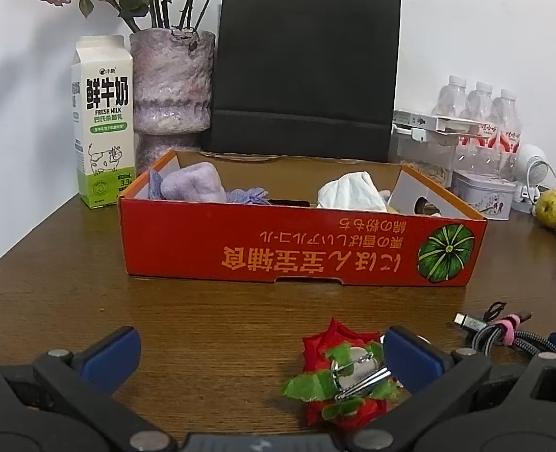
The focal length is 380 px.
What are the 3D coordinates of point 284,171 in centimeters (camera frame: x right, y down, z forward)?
(0.9, -7.4, 51.1)

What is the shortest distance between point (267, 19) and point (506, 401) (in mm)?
513

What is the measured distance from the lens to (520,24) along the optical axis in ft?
1.862

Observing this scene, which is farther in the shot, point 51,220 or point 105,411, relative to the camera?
point 51,220

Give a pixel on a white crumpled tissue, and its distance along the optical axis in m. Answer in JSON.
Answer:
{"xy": [351, 191], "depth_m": 0.371}

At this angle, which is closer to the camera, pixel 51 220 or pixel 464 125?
pixel 51 220

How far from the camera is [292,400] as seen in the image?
200mm

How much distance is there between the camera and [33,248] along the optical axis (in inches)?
13.60

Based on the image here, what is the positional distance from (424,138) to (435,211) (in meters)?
0.149

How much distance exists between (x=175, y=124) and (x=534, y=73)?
0.698 metres

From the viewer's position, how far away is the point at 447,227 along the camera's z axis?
309 millimetres

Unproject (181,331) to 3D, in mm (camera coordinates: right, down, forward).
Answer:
(-67, 73, 251)

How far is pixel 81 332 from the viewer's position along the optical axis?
234mm

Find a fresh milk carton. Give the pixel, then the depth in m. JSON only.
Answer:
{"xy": [103, 122], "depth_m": 0.439}

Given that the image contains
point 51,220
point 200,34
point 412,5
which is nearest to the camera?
point 51,220

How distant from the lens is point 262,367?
8.86 inches

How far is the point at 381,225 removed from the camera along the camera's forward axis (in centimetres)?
30.5

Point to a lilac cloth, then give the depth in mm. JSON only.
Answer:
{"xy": [192, 181], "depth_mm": 324}

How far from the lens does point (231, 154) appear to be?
0.504 metres

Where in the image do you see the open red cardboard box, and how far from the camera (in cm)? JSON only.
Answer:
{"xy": [300, 243], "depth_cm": 30.7}

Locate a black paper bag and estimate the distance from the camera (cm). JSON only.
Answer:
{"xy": [305, 64], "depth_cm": 48.5}

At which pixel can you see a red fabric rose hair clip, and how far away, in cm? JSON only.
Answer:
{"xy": [341, 378], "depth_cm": 17.4}

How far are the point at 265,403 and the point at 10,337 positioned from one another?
18.6cm
